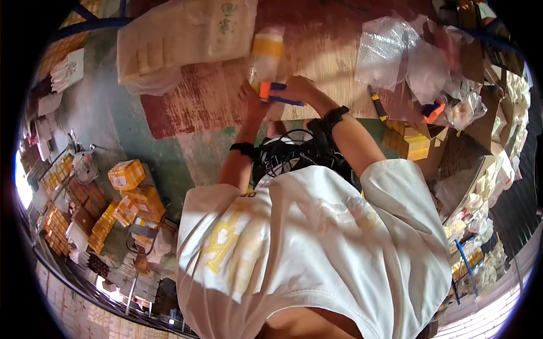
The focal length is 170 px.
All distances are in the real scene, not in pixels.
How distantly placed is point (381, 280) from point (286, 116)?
61.9cm

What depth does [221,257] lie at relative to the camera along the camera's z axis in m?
0.228

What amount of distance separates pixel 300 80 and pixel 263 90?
12.3cm

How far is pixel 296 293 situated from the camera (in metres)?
0.152

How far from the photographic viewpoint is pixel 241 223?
0.289 m

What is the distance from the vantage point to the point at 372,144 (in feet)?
1.142

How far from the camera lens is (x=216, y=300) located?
17.1 centimetres

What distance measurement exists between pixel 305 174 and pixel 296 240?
0.521 feet

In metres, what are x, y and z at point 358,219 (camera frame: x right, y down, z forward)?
(0.115, 0.069, 0.243)

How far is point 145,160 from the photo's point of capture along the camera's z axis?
57.57 inches

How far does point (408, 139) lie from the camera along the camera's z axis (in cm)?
107.0

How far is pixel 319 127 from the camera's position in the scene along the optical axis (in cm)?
40.5

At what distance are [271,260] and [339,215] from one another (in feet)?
0.408

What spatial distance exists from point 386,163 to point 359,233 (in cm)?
17.5

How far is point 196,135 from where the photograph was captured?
1.380 meters

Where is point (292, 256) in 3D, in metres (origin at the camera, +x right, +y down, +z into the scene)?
(0.011, 0.102, 0.201)

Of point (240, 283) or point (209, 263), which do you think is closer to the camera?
point (240, 283)

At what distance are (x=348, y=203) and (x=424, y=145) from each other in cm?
121.1

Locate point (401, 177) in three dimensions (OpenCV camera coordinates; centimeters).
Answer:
(22.8, 0.6, 28.2)
